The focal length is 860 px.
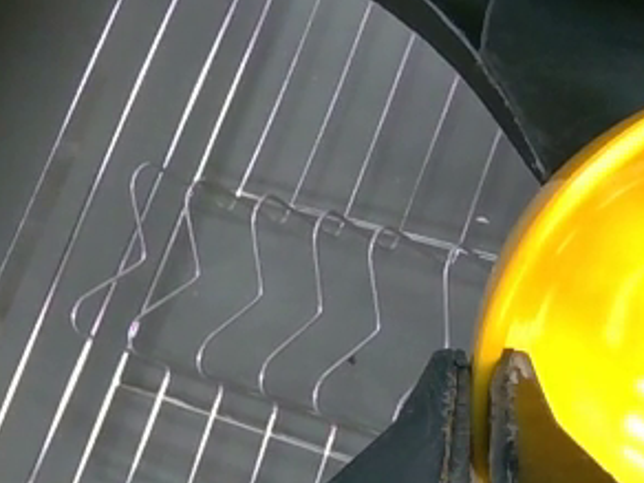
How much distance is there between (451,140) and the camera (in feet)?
1.49

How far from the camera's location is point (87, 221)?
0.51m

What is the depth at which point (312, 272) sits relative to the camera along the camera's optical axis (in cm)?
45.7

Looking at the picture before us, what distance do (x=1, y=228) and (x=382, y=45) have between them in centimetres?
24.2

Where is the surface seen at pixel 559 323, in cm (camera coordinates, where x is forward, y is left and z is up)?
(17.3, -4.9, -1.7)

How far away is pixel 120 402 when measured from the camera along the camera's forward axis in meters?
0.47

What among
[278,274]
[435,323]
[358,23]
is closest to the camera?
[435,323]

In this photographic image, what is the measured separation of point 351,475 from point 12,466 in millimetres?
431

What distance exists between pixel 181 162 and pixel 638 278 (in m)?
0.36

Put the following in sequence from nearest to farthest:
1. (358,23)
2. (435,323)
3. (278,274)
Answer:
(435,323) → (278,274) → (358,23)

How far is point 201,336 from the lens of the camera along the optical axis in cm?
46.7

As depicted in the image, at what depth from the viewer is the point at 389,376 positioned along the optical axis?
0.43 m

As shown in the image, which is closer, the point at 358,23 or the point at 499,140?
the point at 499,140

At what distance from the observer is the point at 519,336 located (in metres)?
0.16

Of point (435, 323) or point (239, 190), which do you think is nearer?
point (435, 323)

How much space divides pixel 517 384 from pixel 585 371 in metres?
0.06

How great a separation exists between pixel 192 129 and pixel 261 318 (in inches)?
4.76

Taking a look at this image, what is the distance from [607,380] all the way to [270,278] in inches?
11.76

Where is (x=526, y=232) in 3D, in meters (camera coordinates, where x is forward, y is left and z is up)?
(0.134, -0.032, 0.001)

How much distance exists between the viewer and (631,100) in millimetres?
195

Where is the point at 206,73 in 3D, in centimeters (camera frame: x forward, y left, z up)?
(51.5, 6.4, 9.6)

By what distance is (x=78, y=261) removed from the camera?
50.5cm
